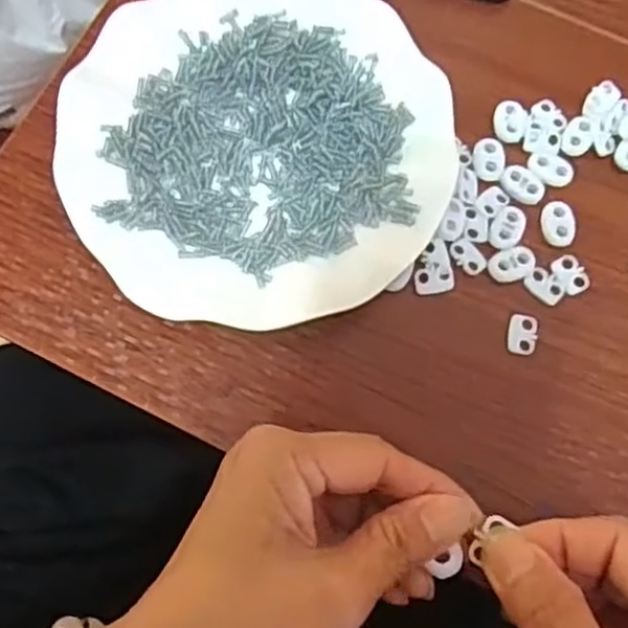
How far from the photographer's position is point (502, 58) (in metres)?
0.39

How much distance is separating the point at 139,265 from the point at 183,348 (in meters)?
0.04

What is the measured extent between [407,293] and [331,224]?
4.9cm

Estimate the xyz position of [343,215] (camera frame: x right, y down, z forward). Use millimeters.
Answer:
(14, -47, 350)

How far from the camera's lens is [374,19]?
369mm

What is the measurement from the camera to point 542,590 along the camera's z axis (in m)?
0.24

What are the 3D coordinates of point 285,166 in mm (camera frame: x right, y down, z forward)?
(-14, -72, 357)

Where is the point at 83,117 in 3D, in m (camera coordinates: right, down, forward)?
(-0.111, -0.094, 0.343)

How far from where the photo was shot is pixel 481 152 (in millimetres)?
371

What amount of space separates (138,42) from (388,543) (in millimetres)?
264

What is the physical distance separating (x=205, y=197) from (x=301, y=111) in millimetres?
65

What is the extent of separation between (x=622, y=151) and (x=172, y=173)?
22.5 centimetres

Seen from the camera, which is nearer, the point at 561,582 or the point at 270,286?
the point at 561,582

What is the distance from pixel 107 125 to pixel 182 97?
0.04 m

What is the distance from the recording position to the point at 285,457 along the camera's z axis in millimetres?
248

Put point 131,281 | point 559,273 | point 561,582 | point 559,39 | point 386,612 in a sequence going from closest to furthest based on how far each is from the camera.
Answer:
1. point 561,582
2. point 131,281
3. point 559,273
4. point 559,39
5. point 386,612

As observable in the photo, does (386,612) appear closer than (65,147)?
No

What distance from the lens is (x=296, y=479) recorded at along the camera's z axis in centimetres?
24.7

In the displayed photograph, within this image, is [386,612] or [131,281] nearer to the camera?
[131,281]

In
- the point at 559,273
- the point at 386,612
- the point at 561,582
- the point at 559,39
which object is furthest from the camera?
the point at 386,612

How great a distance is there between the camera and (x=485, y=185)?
0.37 metres

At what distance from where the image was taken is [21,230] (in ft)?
1.15

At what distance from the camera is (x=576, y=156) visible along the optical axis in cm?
37.5
